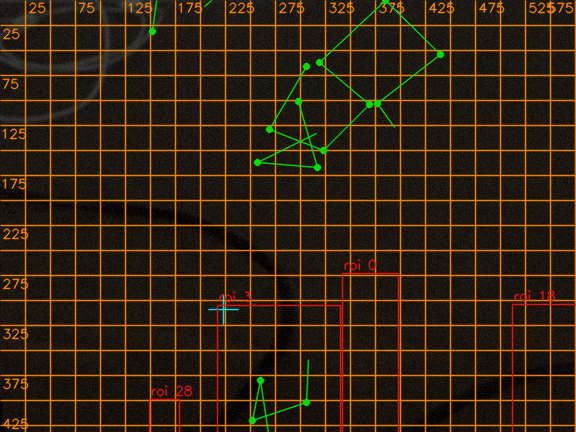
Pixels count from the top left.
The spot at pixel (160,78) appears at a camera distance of 52 cm.
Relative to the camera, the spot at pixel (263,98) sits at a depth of 49 cm.
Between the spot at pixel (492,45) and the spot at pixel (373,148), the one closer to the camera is the spot at pixel (373,148).
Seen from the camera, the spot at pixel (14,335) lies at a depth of 35 cm.
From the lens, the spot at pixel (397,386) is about 31 cm away.
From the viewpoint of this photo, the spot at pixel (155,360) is 33 cm away.
